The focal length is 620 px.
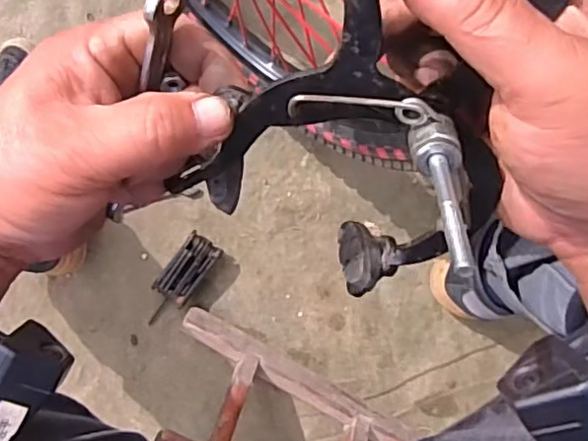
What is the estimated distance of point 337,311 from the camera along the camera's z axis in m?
0.772

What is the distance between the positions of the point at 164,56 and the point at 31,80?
0.170 feet

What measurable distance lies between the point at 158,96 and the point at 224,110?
24mm

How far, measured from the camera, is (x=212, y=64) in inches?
9.05

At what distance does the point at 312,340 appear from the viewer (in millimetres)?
774

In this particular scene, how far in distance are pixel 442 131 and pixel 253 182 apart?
1.732 feet

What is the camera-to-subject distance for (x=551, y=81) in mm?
185

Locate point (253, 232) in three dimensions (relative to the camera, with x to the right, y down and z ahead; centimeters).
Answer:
(-5.5, 1.1, 74.7)

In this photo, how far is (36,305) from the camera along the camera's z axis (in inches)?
29.63

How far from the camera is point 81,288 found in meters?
0.746

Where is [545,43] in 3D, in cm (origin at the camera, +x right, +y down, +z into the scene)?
(6.9, -5.1, 18.3)

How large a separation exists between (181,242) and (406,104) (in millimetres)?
564

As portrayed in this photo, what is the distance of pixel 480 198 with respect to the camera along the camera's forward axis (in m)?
0.252

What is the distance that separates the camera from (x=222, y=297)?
759mm

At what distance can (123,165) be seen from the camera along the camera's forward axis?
20.5cm

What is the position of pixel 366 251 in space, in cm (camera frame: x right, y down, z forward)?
(2.9, 1.2, 28.5)
